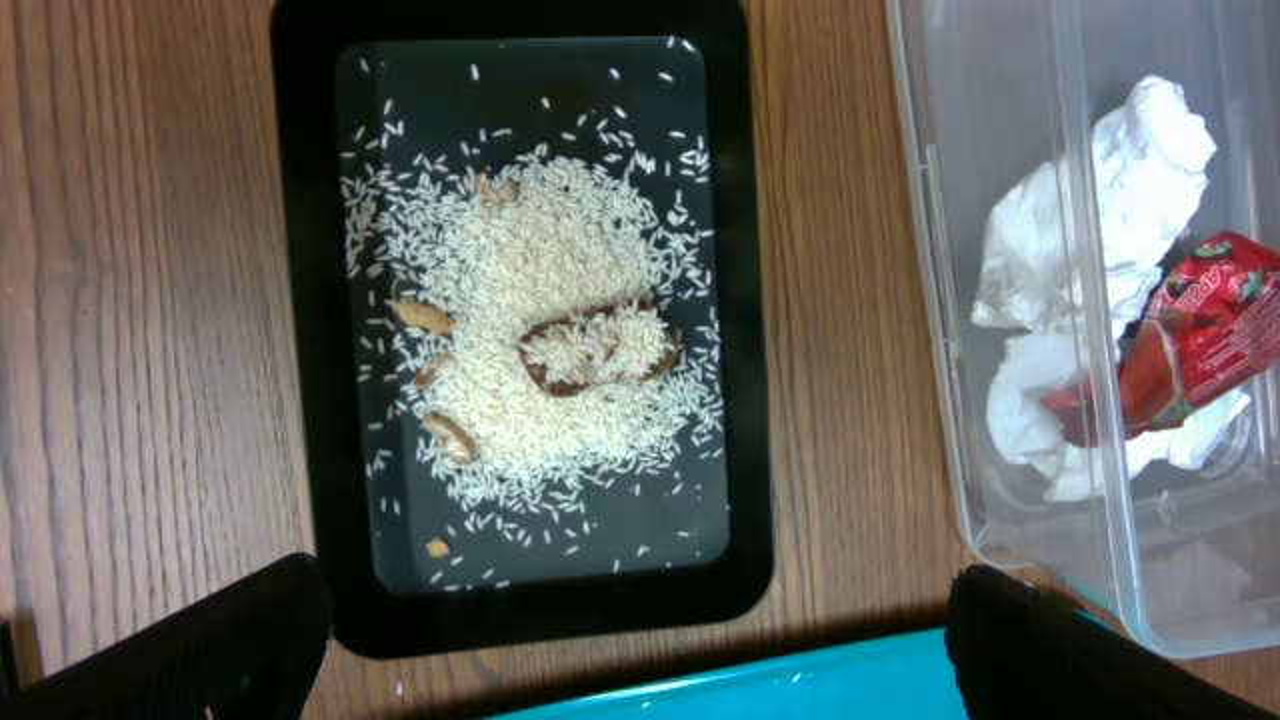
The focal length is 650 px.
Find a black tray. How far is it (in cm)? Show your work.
Pixel: (567, 599)
Edge pixels: (297, 331), (758, 300)
Apparent span = sqrt((758 - 297)^2 + (331 - 300)^2) = 462 px
Actual span ≈ 20.9 cm
Depth = focal length * actual span / apparent span = 650 * 20.9 / 462 = 29.4 cm
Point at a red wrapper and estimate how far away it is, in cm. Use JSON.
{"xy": [1207, 347], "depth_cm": 30.2}
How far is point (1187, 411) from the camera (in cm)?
29.6
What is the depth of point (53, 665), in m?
0.28
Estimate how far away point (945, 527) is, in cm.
33.0
